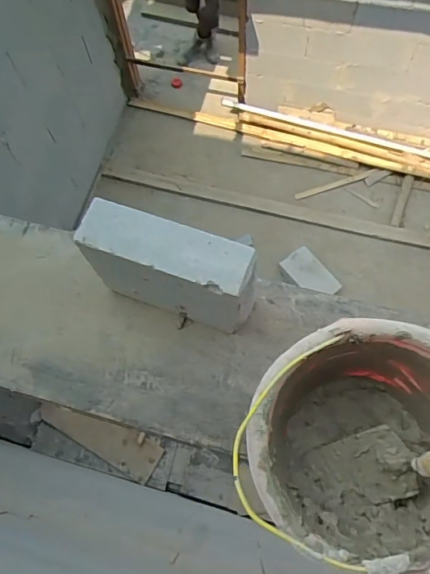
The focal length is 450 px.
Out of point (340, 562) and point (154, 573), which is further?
point (154, 573)

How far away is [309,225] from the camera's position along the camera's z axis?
9.406ft

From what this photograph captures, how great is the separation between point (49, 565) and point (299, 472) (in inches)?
17.52

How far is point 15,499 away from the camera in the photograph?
1098mm

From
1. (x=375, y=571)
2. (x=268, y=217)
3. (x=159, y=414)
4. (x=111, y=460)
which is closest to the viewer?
(x=375, y=571)

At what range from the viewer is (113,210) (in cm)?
62.8

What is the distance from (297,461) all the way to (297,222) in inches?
92.63

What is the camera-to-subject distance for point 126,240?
2.004 ft

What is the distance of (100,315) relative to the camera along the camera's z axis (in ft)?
2.572

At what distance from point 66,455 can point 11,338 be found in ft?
5.391

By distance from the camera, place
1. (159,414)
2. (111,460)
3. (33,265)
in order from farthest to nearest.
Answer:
(111,460), (33,265), (159,414)

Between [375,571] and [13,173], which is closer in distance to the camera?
[375,571]

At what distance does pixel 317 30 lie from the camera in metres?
2.461

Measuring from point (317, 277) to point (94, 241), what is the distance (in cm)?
212.9

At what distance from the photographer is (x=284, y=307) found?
2.557 feet

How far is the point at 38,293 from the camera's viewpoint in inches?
31.51

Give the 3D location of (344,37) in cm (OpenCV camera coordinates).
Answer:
(69.7, -134.4, 244.5)

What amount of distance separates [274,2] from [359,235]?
1378mm

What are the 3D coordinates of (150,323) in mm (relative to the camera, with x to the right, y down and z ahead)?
(-111, 63, 787)

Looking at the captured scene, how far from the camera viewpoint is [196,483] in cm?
217.2

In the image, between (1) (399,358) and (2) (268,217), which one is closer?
(1) (399,358)

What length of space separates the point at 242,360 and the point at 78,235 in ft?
1.078

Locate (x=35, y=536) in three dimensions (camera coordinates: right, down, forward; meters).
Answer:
(-0.348, 0.484, 0.881)
